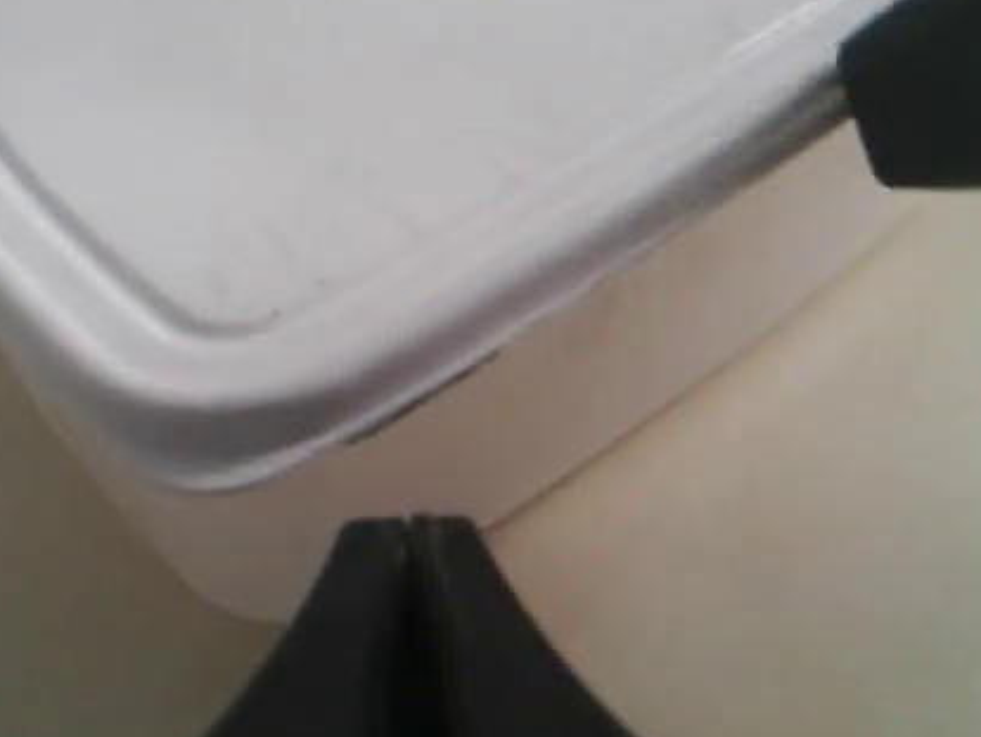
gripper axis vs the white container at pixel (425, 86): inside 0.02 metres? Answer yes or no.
No
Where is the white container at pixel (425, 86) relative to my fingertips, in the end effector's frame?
Right: 0.002 metres, then up: 0.042 metres, then forward: 0.059 metres
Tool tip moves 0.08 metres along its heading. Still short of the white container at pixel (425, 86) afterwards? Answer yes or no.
No
